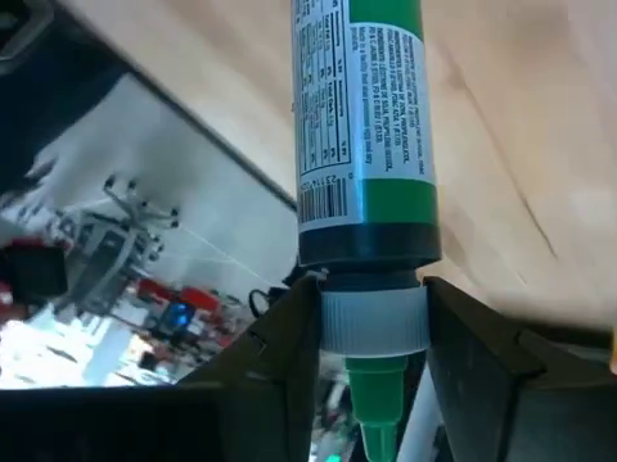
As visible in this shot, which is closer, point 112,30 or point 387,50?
point 387,50

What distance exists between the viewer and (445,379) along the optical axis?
0.092 m

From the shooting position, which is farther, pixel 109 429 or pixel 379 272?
pixel 379 272

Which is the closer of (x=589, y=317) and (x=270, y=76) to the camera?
(x=270, y=76)

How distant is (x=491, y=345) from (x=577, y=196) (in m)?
0.173

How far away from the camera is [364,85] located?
92 millimetres

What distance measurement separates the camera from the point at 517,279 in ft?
0.990

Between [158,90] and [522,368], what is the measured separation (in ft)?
0.935

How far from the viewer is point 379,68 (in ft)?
0.305

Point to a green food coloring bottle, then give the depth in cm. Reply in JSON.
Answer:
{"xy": [361, 116], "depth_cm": 9.1}

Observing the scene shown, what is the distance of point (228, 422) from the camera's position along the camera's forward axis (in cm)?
4.1

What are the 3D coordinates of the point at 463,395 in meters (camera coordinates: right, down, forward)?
(0.031, 0.033, 0.083)

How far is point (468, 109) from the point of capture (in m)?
0.186

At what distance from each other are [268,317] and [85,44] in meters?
0.260

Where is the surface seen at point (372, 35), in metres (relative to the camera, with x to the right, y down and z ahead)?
(0.014, -0.044, 0.094)

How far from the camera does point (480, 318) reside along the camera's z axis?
8.0 cm

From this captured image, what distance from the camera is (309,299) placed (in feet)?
0.303

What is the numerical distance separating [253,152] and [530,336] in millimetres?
257
